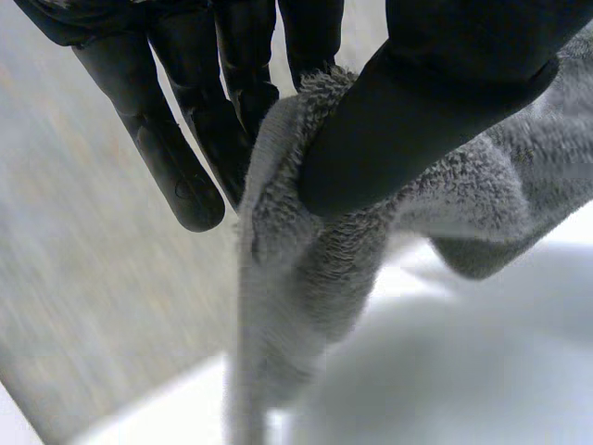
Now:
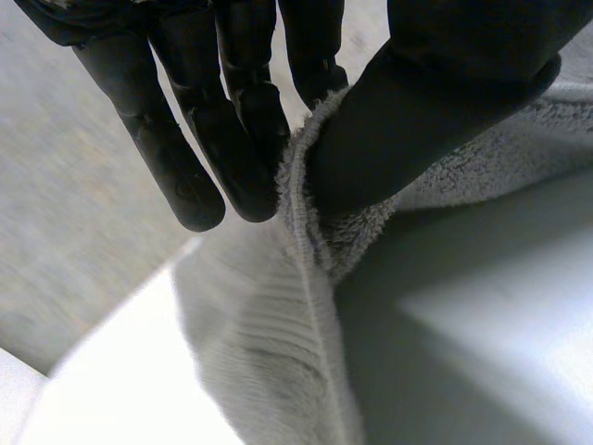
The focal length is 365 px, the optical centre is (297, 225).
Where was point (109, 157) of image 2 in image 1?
[174, 270]
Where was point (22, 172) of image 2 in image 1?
[101, 270]
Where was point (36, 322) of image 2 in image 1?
[65, 402]
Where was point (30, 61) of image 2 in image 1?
[137, 185]
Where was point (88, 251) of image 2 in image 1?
[130, 348]
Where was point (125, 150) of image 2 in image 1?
[188, 267]
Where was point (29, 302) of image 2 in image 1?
[66, 383]
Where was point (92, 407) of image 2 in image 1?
out of view
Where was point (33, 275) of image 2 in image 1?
[78, 359]
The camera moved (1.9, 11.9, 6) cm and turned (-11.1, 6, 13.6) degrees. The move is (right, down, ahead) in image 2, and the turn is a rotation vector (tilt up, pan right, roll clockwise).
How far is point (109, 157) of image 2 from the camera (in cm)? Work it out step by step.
Match in image 1: (174, 270)
Lens distortion: small
With the camera's turn undone = (174, 270) rotated by (11.1, -6, -13.6) degrees = (138, 233)
Disparity in y = 233 - 157 = 76 px
Pixels from centre = 233 - 225 = 8 px
Depth = (focal length * move down - pixels from centre * move ahead) / disparity = (365 * 11.9 - 8 * 6) / 76 = (4343.5 - 48) / 76 = 4295.5 / 76 = 56.5 cm
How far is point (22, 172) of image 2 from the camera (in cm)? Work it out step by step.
Match in image 1: (101, 270)
Lens distortion: small
With the camera's turn undone = (101, 270) rotated by (11.1, -6, -13.6) degrees = (62, 252)
Disparity in y = 252 - 172 = 80 px
Pixels from centre = 252 - 225 = 27 px
Depth = (focal length * move down - pixels from centre * move ahead) / disparity = (365 * 11.9 - 27 * 6) / 80 = (4343.5 - 162) / 80 = 4181.5 / 80 = 52.3 cm
